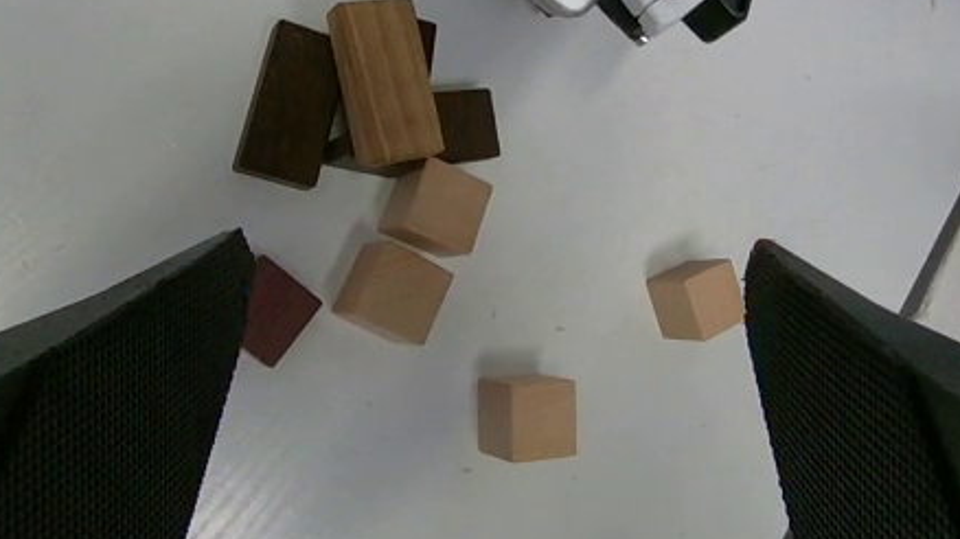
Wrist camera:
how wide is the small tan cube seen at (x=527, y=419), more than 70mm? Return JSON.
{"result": false}
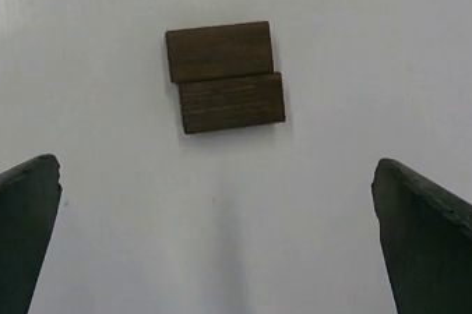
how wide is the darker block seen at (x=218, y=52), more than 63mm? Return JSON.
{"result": false}
